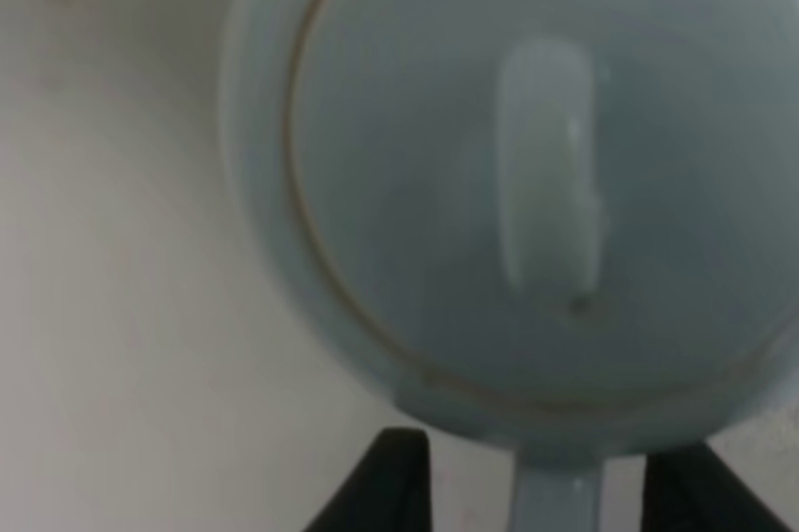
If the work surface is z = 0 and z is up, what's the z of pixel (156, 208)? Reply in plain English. Pixel (156, 208) is 0.0 cm above the work surface.
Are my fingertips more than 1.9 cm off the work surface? yes
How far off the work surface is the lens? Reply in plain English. The camera is 15.1 cm above the work surface.
